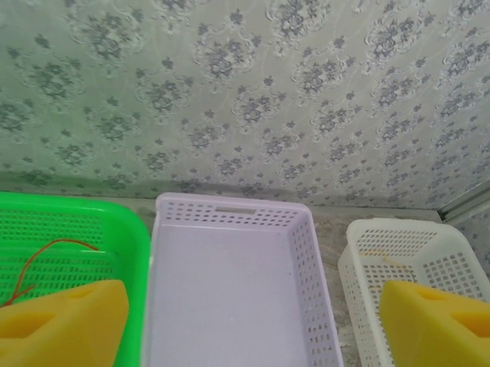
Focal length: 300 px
<question>If the end effector travels 56 cm straight along where it's pointed, does it stop short of the white basket at (239, 298)? (Y/N)</question>
<answer>N</answer>
<question>If the end effector travels 20 cm straight along where it's pointed, does it stop short of the green basket at (33, 219)? (Y/N)</question>
<answer>Y</answer>
<question>If the end effector travels 20 cm straight along where it's pointed, does it stop short of the wallpaper at (315, 102)? (Y/N)</question>
<answer>Y</answer>
<question>do i go right to grab the wallpaper at (315, 102)? (Y/N)</question>
<answer>Y</answer>
<question>Is the white basket at (239, 298) located on the left relative to the gripper in this image? (Y/N)</question>
<answer>Y</answer>
<question>What's the vertical misalignment between the gripper heading and the white basket at (239, 298), seen in the wrist cam in cm? Answer in a sentence.</question>
<answer>Jog 29.9 cm down.</answer>
<question>To get my fingers lined up with the green basket at (33, 219), which way and how far do I move sideways in cm? Tell me briefly.</question>
<answer>From here, 28.6 cm left.</answer>
